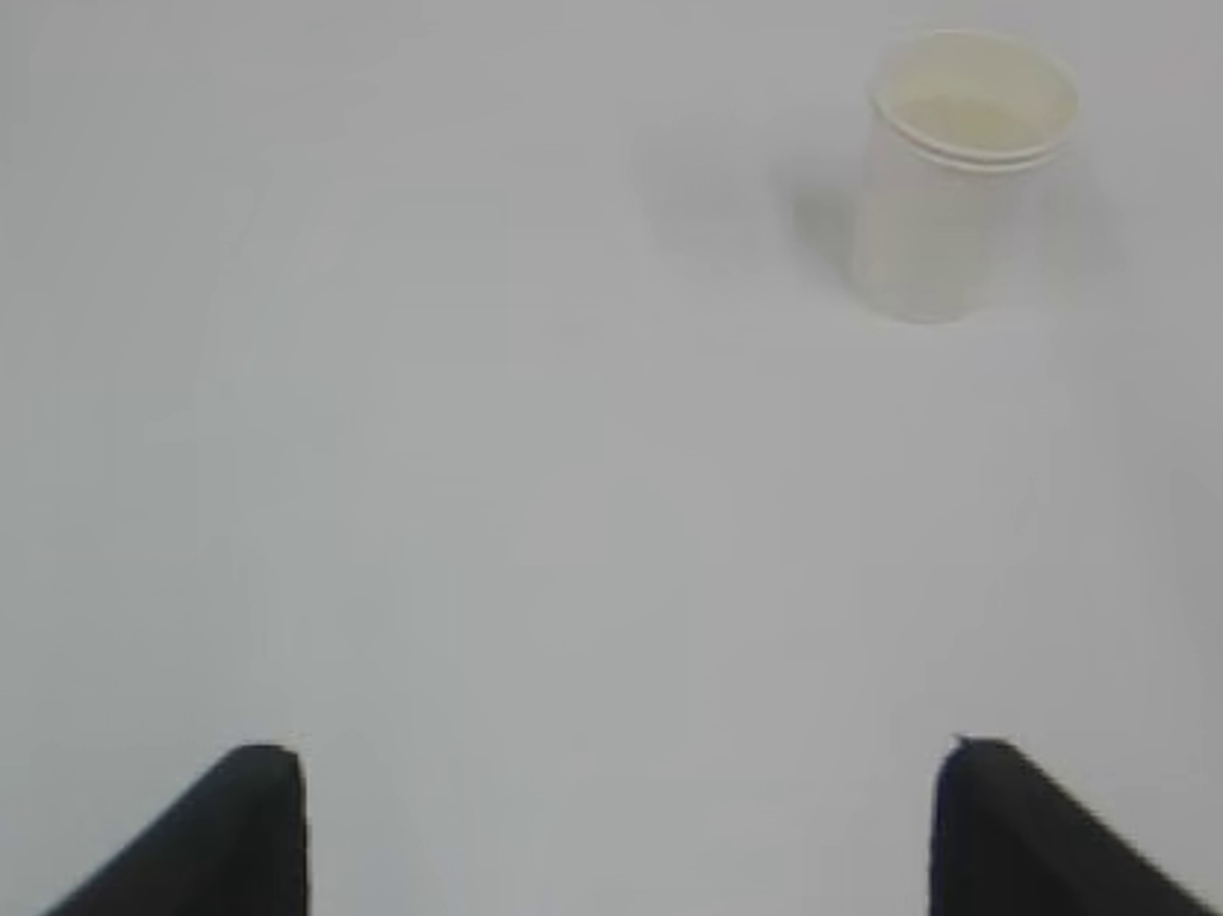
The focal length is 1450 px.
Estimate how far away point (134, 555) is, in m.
0.444
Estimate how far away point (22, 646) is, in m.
0.421
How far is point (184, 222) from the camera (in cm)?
54.0
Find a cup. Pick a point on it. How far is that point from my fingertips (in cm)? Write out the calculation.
Where the fingertips would meet: at (622, 852), depth ≈ 12.0 cm
Cup: at (971, 107), depth ≈ 52.4 cm
Ahead = object depth - fingertip depth = 52.4 - 12.0 = 40.4 cm
Right of the fingertips ≈ 13.3 cm
Down from the fingertips ≈ -16.3 cm
Total distance = √(ahead² + right² + down²) = √(40.4² + 13.3² + (-16.3)²) = 45.5 cm
